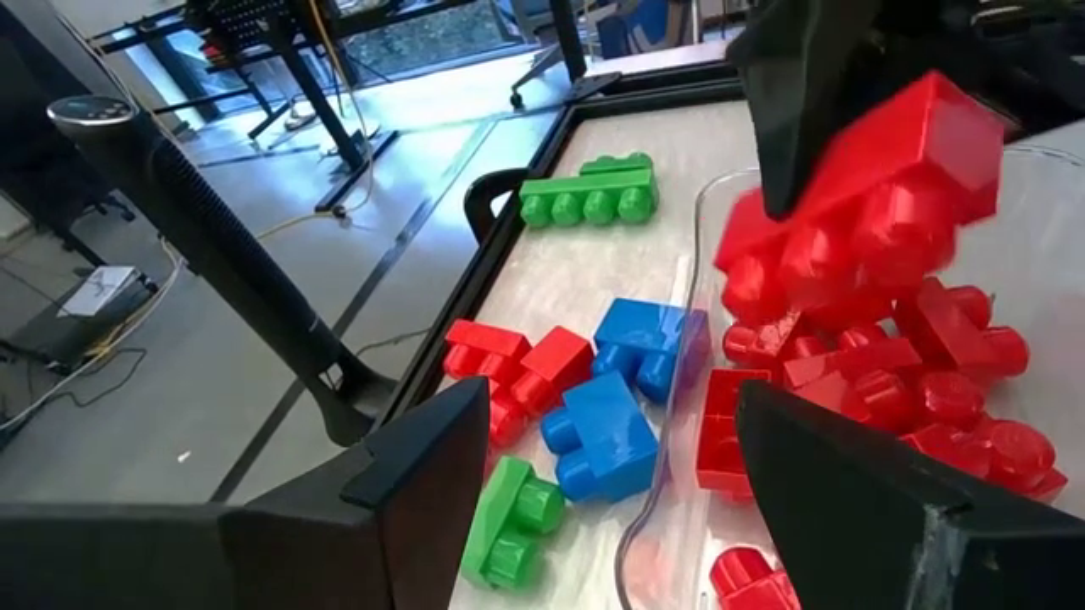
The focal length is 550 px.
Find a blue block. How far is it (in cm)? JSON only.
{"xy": [597, 431], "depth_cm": 30.8}
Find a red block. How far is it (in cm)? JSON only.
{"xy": [751, 585], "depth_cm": 23.2}
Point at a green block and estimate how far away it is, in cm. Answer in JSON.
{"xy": [600, 197], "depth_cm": 48.0}
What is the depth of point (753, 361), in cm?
31.5
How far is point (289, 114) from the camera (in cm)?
374.3
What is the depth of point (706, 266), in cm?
41.7
